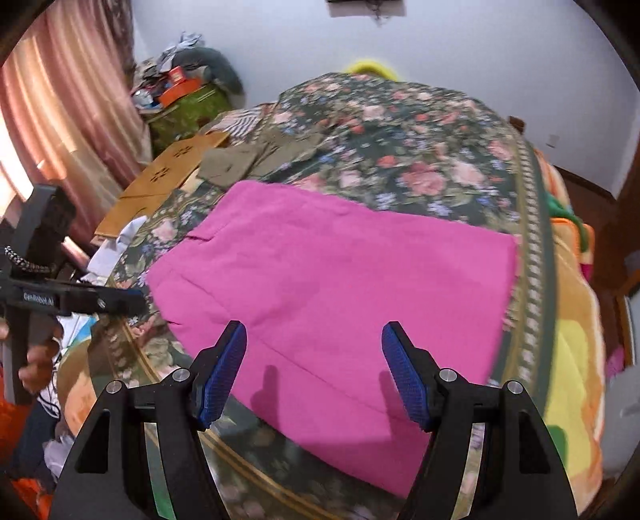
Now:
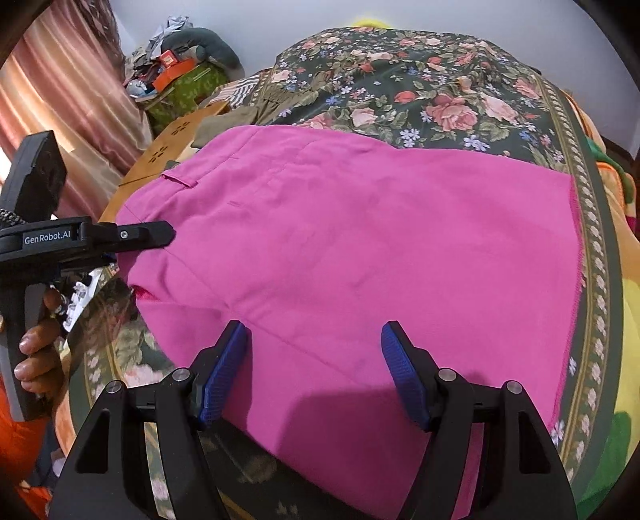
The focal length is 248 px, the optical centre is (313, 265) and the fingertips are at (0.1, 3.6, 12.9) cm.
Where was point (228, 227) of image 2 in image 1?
[237, 271]
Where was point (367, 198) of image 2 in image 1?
[346, 253]
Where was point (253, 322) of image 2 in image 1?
[258, 341]
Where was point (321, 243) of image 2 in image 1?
[311, 288]
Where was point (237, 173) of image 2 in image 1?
[242, 228]
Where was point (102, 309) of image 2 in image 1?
[122, 320]
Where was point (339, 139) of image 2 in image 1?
[326, 202]
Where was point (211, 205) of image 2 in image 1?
[222, 253]
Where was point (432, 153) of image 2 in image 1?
[400, 218]
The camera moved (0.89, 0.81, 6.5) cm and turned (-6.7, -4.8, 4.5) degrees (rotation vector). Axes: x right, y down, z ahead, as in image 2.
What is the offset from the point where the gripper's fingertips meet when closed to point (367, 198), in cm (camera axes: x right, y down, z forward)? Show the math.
Same point in image 1: (346, 253)
Lens distortion: too large to triangulate
Depth ≈ 16.3 cm
Right of the camera ≈ 3.7 cm
Down from the camera ≈ -4.6 cm
Offset = (right, down, depth) - fingertips = (3.7, -4.6, 16.3) - (0.1, 3.6, 12.9) = (3.6, -8.2, 3.4) cm
Between the fingers? no
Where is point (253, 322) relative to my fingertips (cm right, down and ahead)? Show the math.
Same point in image 1: (258, 341)
Lens distortion: small
Corrected for the turn = (258, 341) rotated by (6.7, 4.8, -4.5) degrees = (285, 313)
Disparity in x = 285 - 253 = 32 px
Pixels from centre = 285 - 313 = -28 px
Depth = (focal length × move right - pixels from centre × move ahead) / disparity = (248 × 0.89 - (-28) × 6.5) / 32 = (220.72 - (-182)) / 32 = 402.72 / 32 = 12.6 cm
Right of the camera = (x - centre x) × depth / focal length = (253 - 313) × 12.6 / 248 = -3.0 cm
Down from the camera = (y - centre y) × depth / focal length = (322 - 265) × 12.6 / 248 = 2.9 cm
Offset = (right, down, depth) - fingertips = (-3.0, 2.9, 12.6) - (0.1, 3.6, 12.9) = (-3.1, -0.7, -0.3) cm
Between the fingers? maybe
